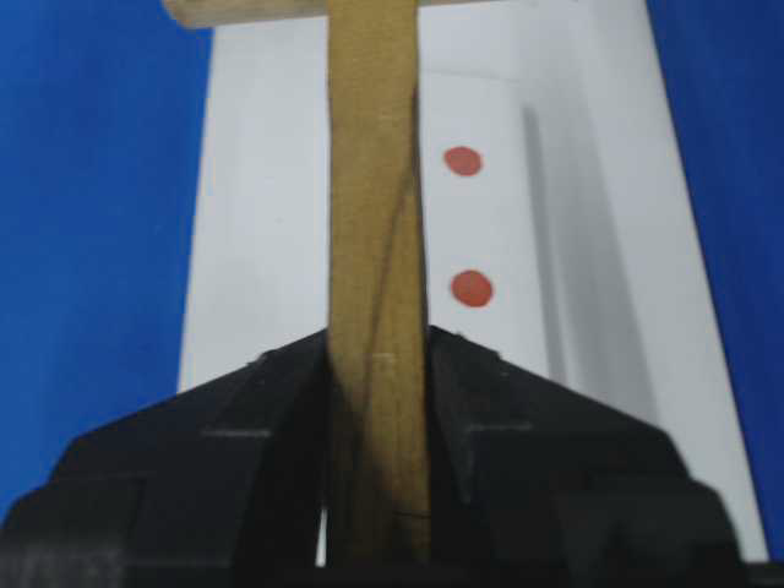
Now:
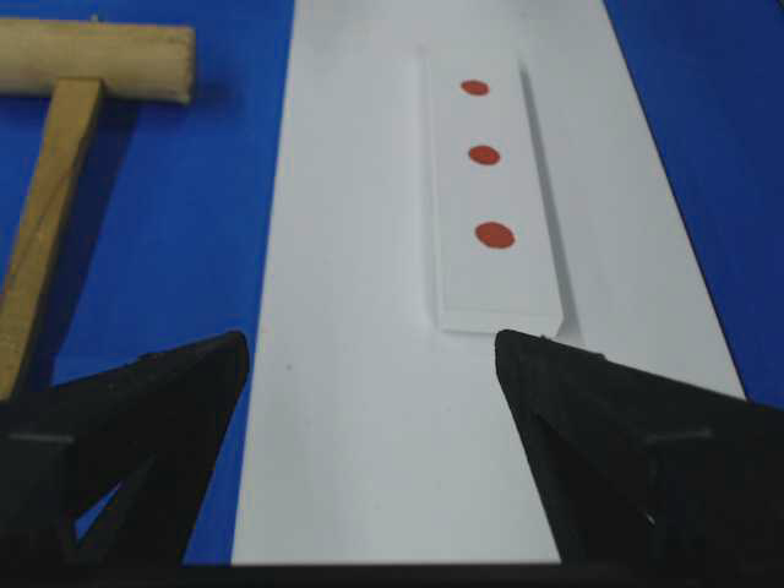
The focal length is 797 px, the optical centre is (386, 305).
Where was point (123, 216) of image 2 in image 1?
out of view
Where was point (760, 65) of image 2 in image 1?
out of view
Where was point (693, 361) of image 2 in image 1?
out of view
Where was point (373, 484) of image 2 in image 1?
out of view
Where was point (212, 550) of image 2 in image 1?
out of view
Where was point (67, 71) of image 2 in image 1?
out of view
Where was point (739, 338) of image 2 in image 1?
[773, 546]
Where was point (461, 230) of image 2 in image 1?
hidden
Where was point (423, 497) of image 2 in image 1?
out of view
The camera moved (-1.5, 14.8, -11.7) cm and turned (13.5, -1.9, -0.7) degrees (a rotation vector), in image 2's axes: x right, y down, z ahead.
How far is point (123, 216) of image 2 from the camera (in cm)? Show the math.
Same point in image 1: out of view, so can't triangulate
Depth by eye ≈ 40.0 cm
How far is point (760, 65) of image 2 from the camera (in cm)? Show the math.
Same point in image 1: out of view, so can't triangulate
Depth by eye ≈ 54.5 cm
